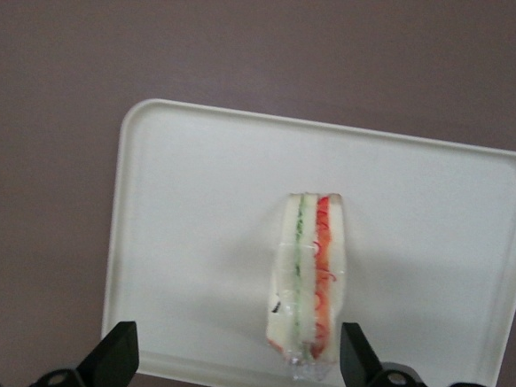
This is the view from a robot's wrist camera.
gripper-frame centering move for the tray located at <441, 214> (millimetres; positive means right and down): 171, -29
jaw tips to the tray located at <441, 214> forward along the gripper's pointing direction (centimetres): 15
